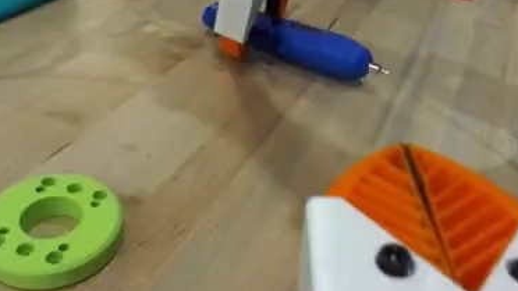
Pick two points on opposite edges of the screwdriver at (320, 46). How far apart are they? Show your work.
Real size: about 4.4 cm
Edge pixels: (313, 70), (326, 31)
Size in pixels = sqrt((326 - 313)^2 + (70 - 31)^2) = 41 px
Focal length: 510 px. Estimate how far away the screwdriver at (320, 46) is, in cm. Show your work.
Depth = focal length * real size / size in pixels = 510 * 4.4 / 41 = 54.7 cm
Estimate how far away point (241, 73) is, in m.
0.556
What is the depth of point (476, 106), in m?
0.567
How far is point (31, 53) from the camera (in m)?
0.529
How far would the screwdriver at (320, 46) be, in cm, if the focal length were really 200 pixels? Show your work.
Depth = focal length * real size / size in pixels = 200 * 4.4 / 41 = 21.5 cm
